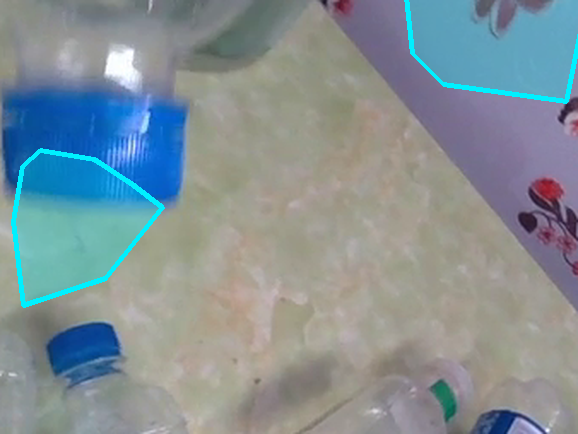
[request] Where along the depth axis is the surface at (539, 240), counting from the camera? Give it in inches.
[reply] 27.5
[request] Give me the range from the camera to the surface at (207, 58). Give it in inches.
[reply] 19.6
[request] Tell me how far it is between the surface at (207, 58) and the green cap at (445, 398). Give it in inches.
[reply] 11.4
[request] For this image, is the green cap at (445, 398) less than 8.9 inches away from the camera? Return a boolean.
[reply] false
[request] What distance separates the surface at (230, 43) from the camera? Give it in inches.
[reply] 19.5
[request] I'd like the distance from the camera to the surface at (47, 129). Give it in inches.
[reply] 4.3
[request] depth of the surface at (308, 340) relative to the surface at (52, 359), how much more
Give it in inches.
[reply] 4.9
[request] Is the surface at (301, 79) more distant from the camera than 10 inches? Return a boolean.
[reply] true
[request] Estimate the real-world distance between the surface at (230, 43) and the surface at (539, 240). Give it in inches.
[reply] 15.6
